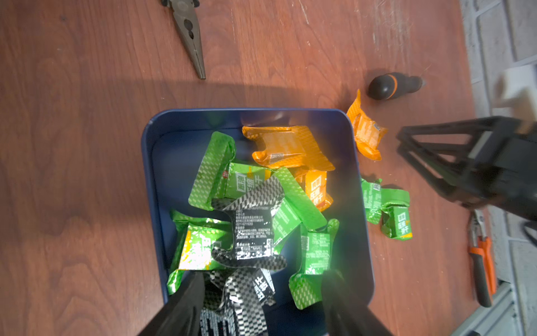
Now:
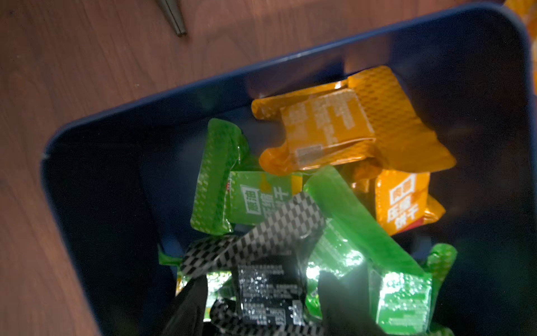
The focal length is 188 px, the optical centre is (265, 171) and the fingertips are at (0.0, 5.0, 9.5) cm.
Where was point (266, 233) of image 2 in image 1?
[254, 195]
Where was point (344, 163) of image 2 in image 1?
[290, 167]
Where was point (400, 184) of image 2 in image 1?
[315, 180]
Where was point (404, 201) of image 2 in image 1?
[317, 190]
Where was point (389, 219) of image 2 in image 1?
[311, 199]
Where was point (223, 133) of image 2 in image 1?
[223, 141]
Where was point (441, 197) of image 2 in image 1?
[331, 194]
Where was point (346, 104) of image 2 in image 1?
[292, 138]
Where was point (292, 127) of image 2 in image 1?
[268, 143]
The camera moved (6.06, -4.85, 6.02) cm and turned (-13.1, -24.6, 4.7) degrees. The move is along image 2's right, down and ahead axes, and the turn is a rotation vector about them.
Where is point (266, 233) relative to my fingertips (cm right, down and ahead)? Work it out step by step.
In image 1: (254, 195)
Lens distortion: small
With the camera's turn undone = (254, 195) rotated by (13.1, 24.6, -4.7) degrees = (339, 149)
Parallax in y = 149 - 233 = -84 px
Pixels from centre = 149 - 171 = -22 px
Depth = (focal length * move down - pixels from centre * move ahead) / parallax = (188 * (-4.85) - (-22) * 6.02) / (-84) = (-911.8 - (-132.44)) / (-84) = -779.36 / (-84) = 9.3 cm
Right of the camera ~ 0.0 cm
Down from the camera ~ 2.8 cm
From the fingertips = (right, down, depth) - fingertips = (0.0, 2.8, 9.3) - (0.0, 5.0, 9.5) = (0.0, -2.2, -0.2) cm
Between the fingers? no
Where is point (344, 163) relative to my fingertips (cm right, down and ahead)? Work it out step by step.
In image 1: (290, 167)
Lens distortion: small
With the camera's turn undone = (290, 167) rotated by (13.1, 24.6, -4.7) degrees = (384, 111)
Parallax in y = 111 - 163 = -52 px
Pixels from centre = 111 - 171 = -60 px
Depth = (focal length * move down - pixels from centre * move ahead) / parallax = (188 * (-4.85) - (-60) * 6.02) / (-52) = (-911.8 - (-361.2)) / (-52) = -550.6 / (-52) = 10.6 cm
Right of the camera = (x - centre x) * depth / focal length = (344 - 265) * 10.6 / 188 = 4.5 cm
Down from the camera = (y - centre y) * depth / focal length = (163 - 171) * 10.6 / 188 = -0.5 cm
From the fingertips = (right, down, depth) - fingertips = (4.5, -0.5, 10.6) - (0.0, 5.0, 9.5) = (4.5, -5.5, 1.1) cm
Between the fingers? no
